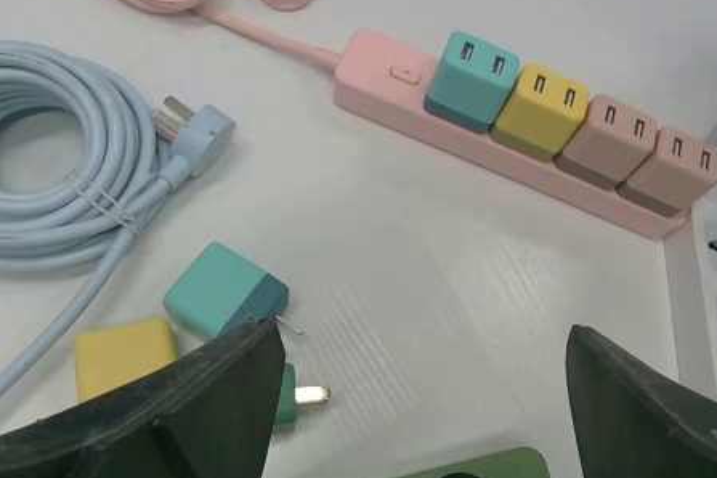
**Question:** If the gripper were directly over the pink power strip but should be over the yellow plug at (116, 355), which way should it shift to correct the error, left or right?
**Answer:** left

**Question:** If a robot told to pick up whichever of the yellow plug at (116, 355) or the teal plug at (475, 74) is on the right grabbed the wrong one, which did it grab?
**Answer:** the yellow plug

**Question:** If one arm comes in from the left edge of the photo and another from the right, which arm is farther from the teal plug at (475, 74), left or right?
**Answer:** left

